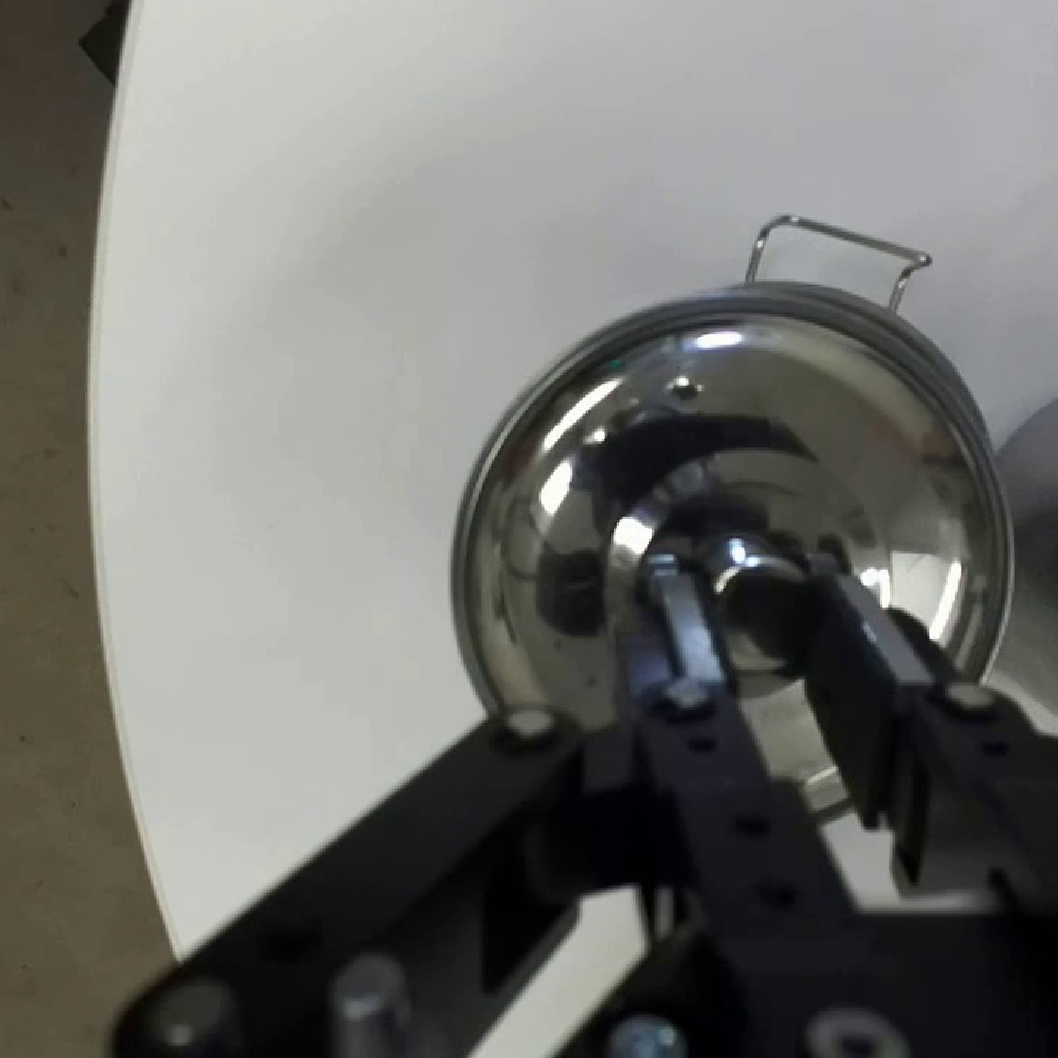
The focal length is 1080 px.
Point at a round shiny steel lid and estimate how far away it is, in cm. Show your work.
Pixel: (753, 431)
Edge pixels: (487, 445), (1005, 605)
Size in the image = √((1005 − 487)² + (605 − 445)²) = 542 px
True size ≈ 9.3 cm
Depth = focal length × true size ÷ size in the image = 1080 × 9.3 ÷ 542 = 18.5 cm
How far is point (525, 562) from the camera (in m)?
0.18
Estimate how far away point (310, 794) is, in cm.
28.5
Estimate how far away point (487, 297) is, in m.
0.26
